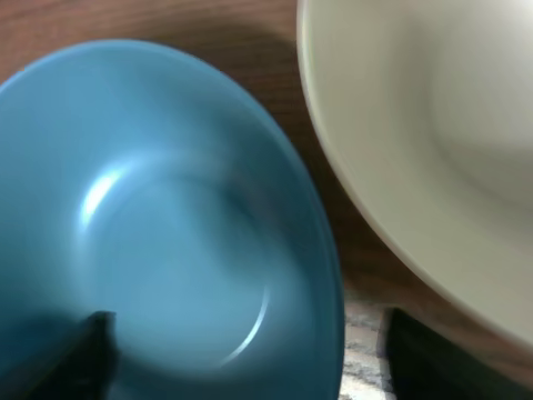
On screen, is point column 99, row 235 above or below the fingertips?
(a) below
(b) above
b
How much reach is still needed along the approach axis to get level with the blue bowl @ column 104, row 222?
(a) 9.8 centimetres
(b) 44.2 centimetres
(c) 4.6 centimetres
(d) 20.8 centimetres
a
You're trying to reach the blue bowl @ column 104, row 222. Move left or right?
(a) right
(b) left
b
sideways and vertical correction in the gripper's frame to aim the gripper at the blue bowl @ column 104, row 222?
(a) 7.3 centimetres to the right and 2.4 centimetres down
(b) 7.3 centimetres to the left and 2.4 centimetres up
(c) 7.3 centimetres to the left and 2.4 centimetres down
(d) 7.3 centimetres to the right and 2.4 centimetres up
c
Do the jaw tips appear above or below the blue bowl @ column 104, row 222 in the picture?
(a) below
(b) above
a
